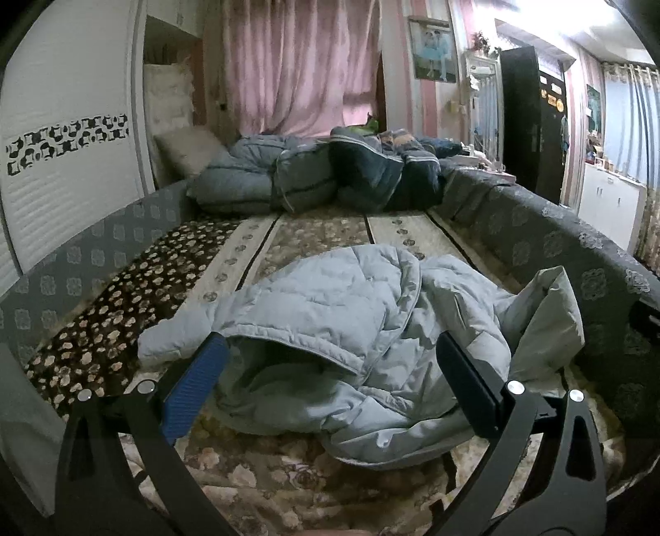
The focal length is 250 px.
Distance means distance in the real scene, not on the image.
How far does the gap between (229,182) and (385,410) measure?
1.379 meters

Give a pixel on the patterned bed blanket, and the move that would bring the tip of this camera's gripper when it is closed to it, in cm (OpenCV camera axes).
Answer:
(248, 252), offset (-32.0, -8.1, 83.0)

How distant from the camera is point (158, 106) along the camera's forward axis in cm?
131.8

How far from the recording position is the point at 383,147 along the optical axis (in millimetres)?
1507

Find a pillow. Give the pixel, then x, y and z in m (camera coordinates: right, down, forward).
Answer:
[186, 149], at (-1.065, -0.852, 1.528)

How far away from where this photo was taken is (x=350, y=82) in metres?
1.838

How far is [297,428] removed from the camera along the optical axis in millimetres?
243

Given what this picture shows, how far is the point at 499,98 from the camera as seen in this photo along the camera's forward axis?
1.695 meters

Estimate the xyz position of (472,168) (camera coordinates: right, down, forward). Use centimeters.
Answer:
(73.3, -49.0, 109.2)

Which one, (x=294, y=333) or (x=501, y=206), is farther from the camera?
(x=501, y=206)

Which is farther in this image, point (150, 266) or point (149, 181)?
point (149, 181)

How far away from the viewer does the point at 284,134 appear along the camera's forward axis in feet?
6.387

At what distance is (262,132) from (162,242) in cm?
139.8

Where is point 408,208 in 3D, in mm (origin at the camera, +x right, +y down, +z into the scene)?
(410, -285, 1253)

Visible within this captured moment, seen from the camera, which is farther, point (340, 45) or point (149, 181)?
point (340, 45)

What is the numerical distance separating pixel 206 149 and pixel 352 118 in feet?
4.342

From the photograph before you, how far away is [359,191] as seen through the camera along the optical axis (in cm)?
123.6

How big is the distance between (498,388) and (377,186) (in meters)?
1.215

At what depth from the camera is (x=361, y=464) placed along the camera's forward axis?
194mm

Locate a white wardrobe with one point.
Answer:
[62,144]

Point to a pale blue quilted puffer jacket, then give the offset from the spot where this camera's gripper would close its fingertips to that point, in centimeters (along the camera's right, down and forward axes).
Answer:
(330, 326), offset (0.1, 3.5, 14.8)
